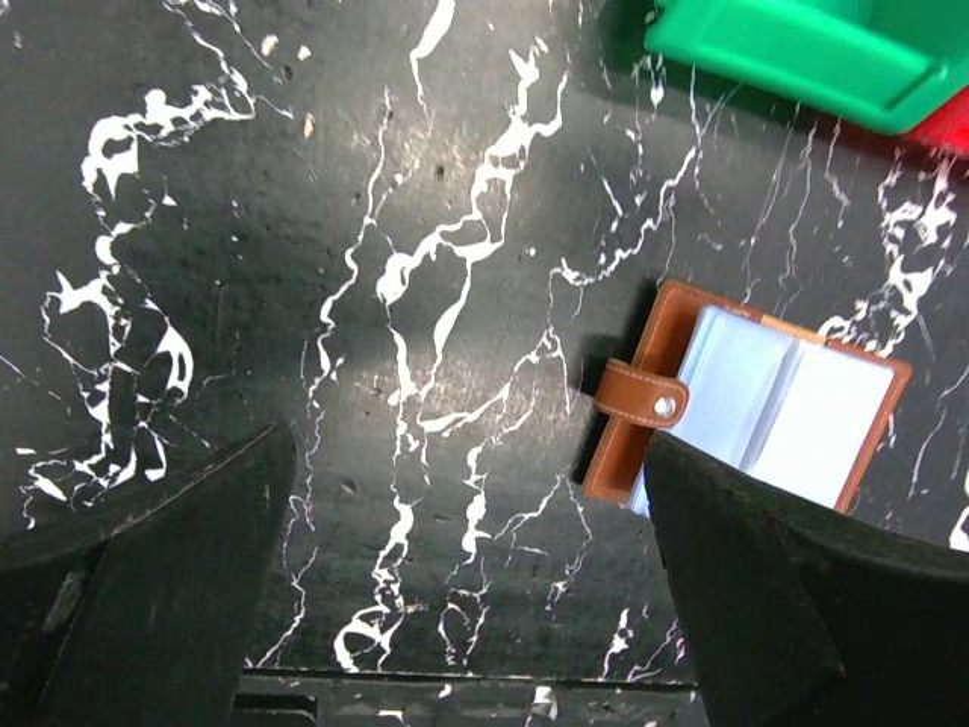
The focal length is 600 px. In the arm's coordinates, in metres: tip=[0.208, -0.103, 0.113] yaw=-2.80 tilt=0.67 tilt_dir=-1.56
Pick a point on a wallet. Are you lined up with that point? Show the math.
Wallet: at (742, 382)
Where the gripper would land if it went straight down: (410, 355)
Error right in the picture ≈ 0.146 m
Error up in the picture ≈ -0.016 m
Picture right, in the arm's axes = (cos(yaw), sin(yaw)) = (cos(-2.80), sin(-2.80)) = (-0.942, -0.335)
Picture up, in the arm's axes = (-sin(yaw), cos(yaw)) = (0.335, -0.942)
Move = error right * picture right + error up * picture up = 0.146 * (-0.942, -0.335) + (-0.016) * (0.335, -0.942) = (-0.143, -0.034) m
Target = tip + move = (0.208, -0.103) + (-0.143, -0.034) = (0.065, -0.137) m
Length of the move = sqrt((-0.143)^2 + (-0.034)^2) = 0.147 m
Lined up (within 0.02 m)? 0.147 >= 0.02, so no
